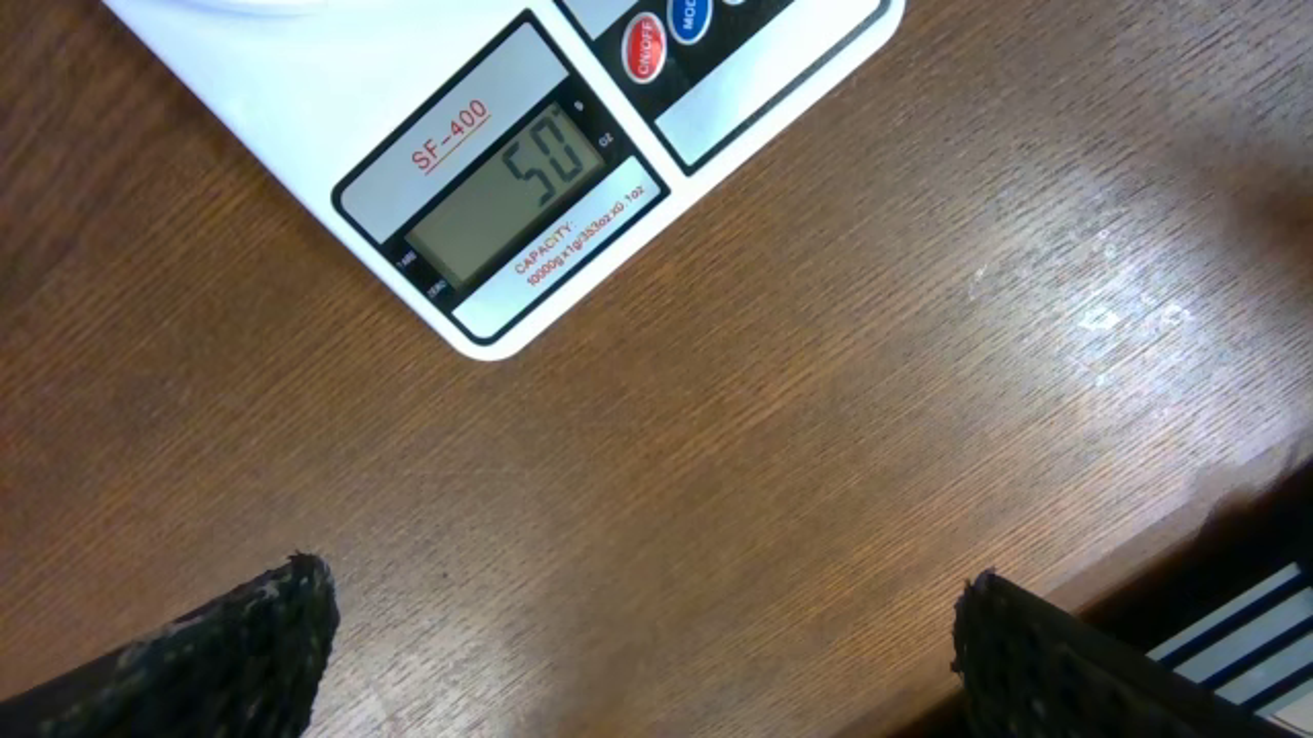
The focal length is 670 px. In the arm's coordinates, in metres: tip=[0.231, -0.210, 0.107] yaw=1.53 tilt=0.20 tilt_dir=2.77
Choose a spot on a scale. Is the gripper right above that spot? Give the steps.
Scale: at (495, 134)
Going straight down, the gripper lands at: (630, 377)
Gap right in the picture ≈ -0.034 m
Gap up in the picture ≈ 0.071 m
Picture right, in the arm's axes = (cos(yaw), sin(yaw)) = (cos(1.53), sin(1.53)) = (0.041, 0.999)
Picture up, in the arm's axes = (-sin(yaw), cos(yaw)) = (-0.999, 0.041)
Move = gap right × picture right + gap up × picture up = -0.034 × (0.041, 0.999) + 0.071 × (-0.999, 0.041) = (-0.072, -0.031) m
Goal = tip + move = (0.231, -0.210) + (-0.072, -0.031) = (0.159, -0.241) m
Distance to move = √((-0.072)² + (-0.031)²) = 0.078 m
Lined up (within 0.02 m)? 0.078 ≥ 0.02, so no
